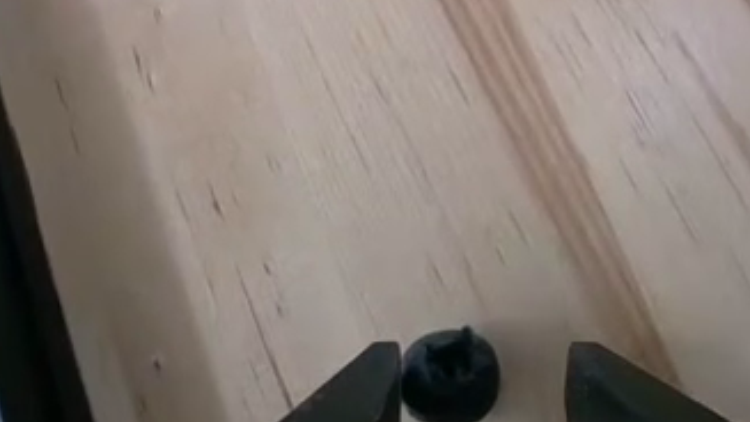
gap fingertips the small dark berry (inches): 0.3
